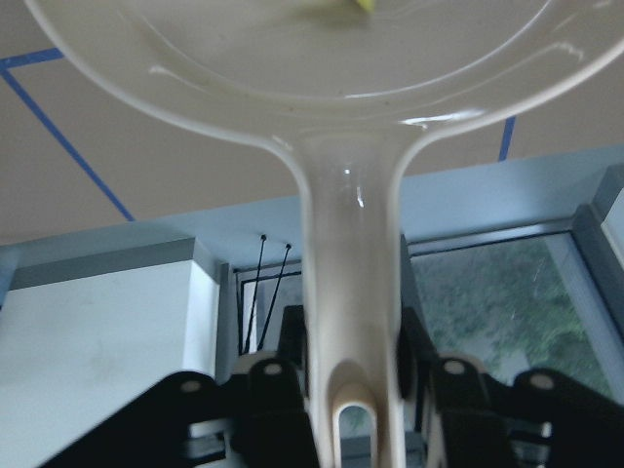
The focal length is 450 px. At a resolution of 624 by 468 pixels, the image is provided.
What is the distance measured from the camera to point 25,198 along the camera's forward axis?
0.511 m

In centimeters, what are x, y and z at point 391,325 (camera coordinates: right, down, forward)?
(2.2, 2.7, 13.0)

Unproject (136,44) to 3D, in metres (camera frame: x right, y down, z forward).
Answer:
(-0.061, -0.064, 0.153)

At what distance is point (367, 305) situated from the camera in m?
0.129

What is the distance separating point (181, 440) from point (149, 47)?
131mm

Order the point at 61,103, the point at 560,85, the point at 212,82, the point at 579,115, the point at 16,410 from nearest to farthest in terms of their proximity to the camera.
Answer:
1. the point at 560,85
2. the point at 212,82
3. the point at 61,103
4. the point at 579,115
5. the point at 16,410

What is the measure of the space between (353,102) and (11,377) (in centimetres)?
155.1

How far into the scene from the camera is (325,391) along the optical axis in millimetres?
131

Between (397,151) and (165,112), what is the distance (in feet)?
0.224

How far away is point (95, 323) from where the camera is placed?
4.600 ft

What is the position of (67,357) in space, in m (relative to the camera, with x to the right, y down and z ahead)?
(-0.743, 0.372, 1.345)

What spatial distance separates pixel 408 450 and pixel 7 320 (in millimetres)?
1531

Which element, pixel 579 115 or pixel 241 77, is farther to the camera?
pixel 579 115

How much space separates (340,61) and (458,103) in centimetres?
4.9

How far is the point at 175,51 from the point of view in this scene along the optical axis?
16.5 cm

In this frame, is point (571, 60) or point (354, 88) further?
point (354, 88)

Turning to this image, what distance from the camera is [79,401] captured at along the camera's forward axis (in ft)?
4.135

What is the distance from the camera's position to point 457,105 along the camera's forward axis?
14.3 centimetres

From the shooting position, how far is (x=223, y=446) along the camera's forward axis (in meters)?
0.097

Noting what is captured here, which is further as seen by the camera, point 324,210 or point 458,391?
point 324,210

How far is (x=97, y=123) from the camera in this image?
1.436ft

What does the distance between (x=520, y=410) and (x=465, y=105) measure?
9.0cm

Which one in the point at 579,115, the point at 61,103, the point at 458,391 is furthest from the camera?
the point at 579,115
